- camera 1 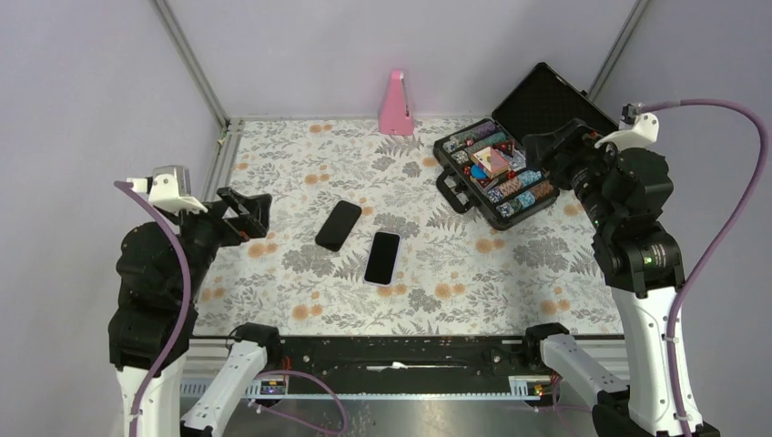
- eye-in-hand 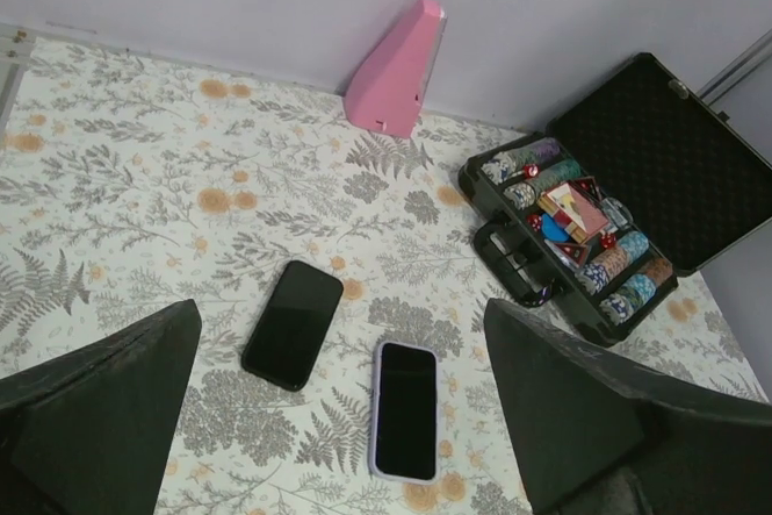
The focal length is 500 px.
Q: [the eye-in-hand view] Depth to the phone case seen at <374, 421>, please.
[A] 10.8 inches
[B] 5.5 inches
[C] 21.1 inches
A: C
